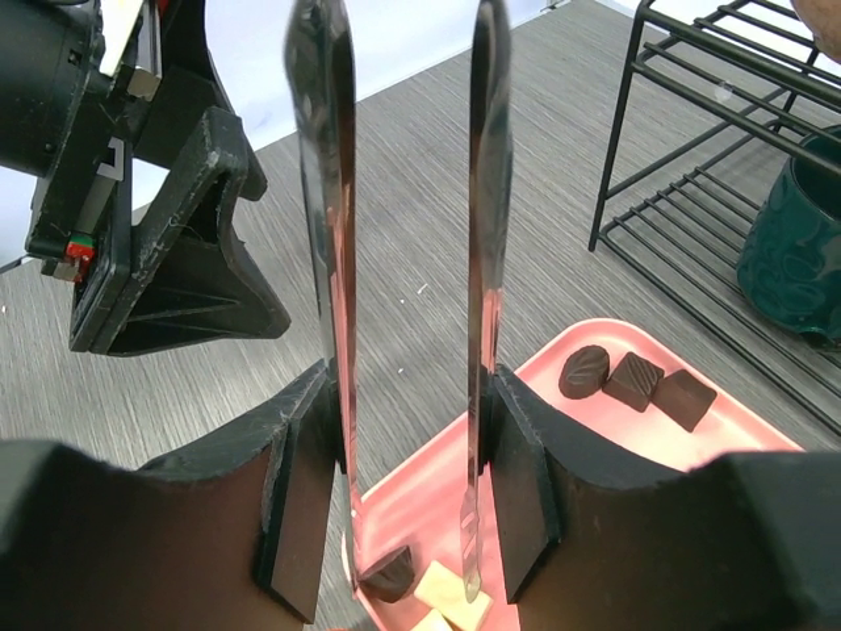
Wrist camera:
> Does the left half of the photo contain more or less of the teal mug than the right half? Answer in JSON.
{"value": "less"}
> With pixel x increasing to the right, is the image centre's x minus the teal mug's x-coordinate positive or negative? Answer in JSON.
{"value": "negative"}
